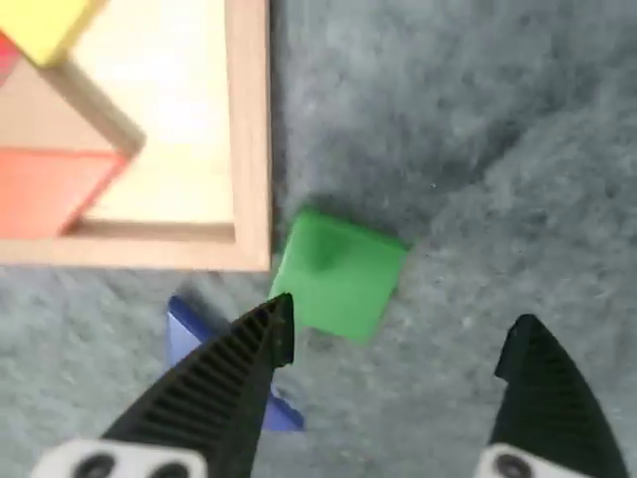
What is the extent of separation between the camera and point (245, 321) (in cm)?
11.1

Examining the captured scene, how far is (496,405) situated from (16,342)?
0.581ft

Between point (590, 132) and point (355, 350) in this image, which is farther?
point (355, 350)

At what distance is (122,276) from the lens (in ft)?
0.503

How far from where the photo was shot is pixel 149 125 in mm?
131

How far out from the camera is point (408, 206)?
0.139 meters

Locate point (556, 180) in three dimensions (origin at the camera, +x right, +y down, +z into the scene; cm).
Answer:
(7.2, -1.5, 13.3)

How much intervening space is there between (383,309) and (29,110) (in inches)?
4.78

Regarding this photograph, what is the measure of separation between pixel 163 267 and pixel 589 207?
0.428 ft

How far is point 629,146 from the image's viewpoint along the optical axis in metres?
0.129

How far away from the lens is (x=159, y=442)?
77mm

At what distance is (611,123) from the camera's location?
0.126 metres

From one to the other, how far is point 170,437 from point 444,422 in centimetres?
12.2

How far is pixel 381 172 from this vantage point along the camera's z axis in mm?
135

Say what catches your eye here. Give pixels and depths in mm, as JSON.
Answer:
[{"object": "green square", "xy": [338, 269], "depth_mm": 140}]

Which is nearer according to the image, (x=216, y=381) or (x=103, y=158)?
(x=216, y=381)

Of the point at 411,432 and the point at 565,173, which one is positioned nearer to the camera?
the point at 565,173

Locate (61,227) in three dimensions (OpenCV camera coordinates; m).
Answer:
(-0.077, -0.002, 0.139)
